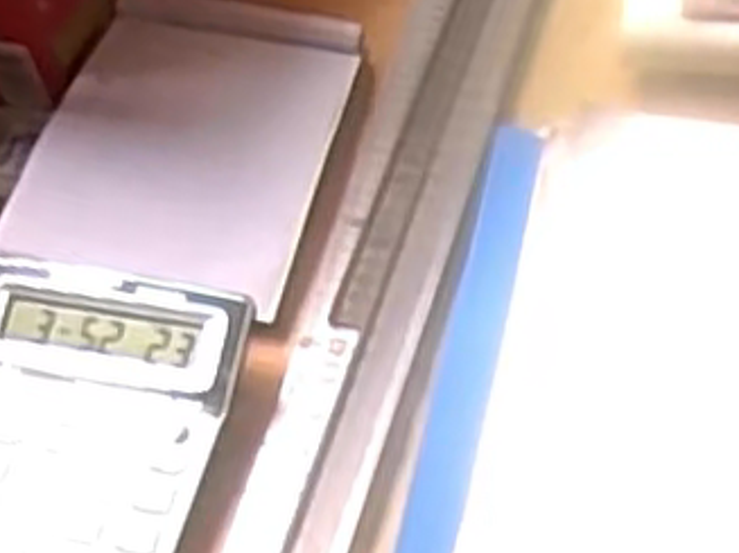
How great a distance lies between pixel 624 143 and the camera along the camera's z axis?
2.298 feet

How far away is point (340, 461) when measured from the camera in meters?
0.623

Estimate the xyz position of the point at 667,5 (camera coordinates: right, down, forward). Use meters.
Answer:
(0.159, -0.145, 0.756)

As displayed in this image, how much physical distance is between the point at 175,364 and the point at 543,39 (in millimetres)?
312

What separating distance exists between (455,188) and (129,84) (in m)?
0.186

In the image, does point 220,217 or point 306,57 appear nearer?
point 220,217

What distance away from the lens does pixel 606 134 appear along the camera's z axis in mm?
702

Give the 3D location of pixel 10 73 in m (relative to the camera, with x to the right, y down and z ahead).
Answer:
(-0.196, -0.111, 0.776)

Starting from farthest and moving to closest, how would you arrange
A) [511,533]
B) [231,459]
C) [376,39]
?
1. [376,39]
2. [231,459]
3. [511,533]

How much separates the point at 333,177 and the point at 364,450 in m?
0.182

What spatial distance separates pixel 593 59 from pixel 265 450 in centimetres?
31.4

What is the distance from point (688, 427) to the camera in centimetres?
59.8

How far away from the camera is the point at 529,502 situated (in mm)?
568

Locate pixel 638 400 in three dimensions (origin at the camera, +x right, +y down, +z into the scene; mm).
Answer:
(116, 54, 608)

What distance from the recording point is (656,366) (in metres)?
0.621

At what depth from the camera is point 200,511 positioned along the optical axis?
60.5cm

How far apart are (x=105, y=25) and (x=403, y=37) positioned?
0.172 m

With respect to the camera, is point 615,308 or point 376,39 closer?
point 615,308

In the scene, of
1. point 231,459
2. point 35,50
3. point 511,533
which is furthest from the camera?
point 35,50

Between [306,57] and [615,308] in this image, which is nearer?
[615,308]

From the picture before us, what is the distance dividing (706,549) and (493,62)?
1.140 feet

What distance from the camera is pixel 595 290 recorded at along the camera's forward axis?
648mm

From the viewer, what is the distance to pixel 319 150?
0.743m
